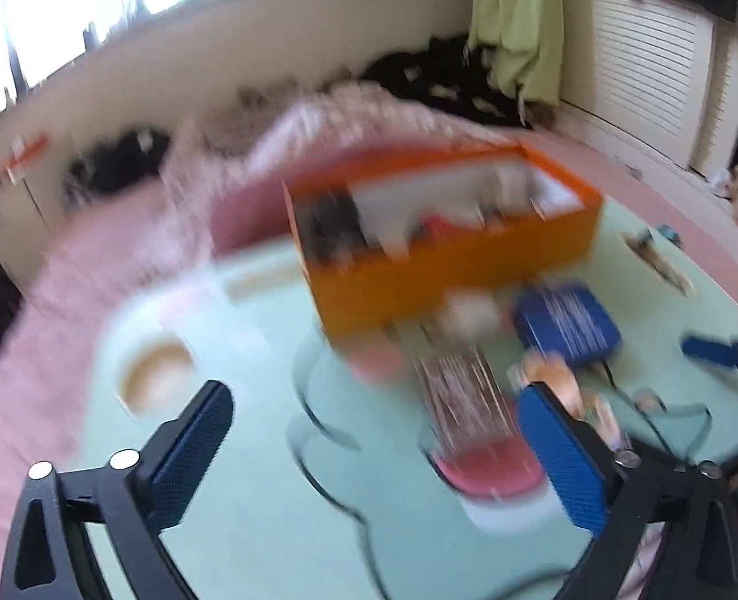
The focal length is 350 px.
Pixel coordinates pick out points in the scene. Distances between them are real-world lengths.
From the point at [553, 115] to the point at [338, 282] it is 1.11 metres.
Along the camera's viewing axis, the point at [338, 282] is 0.20 metres out.
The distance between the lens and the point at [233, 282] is 0.30 metres.
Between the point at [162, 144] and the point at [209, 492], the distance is 1.20 metres.
